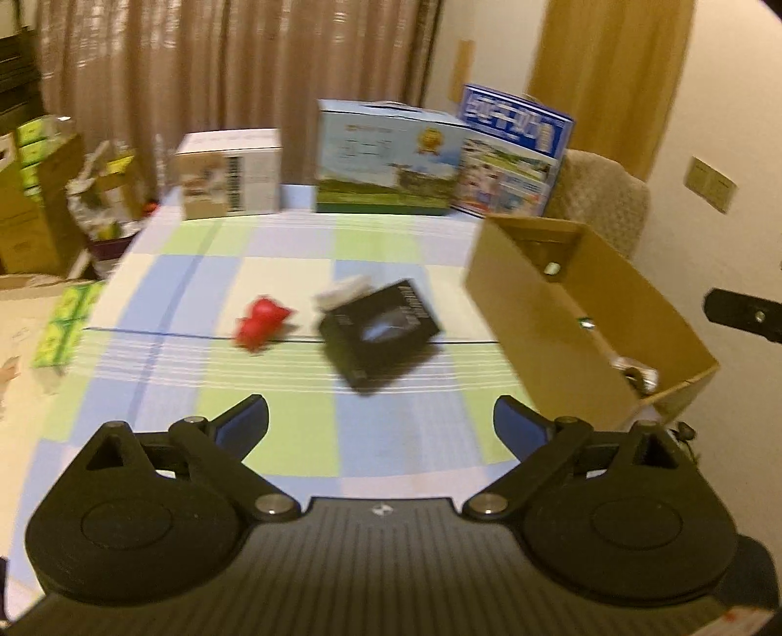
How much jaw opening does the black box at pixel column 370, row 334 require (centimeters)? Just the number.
8.1

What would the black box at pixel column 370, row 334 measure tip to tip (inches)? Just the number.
4.9

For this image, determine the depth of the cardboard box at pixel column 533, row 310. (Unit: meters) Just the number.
0.392

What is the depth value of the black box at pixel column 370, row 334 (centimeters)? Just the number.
38.0

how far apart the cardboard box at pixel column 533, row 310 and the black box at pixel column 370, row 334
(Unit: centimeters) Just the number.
18.6

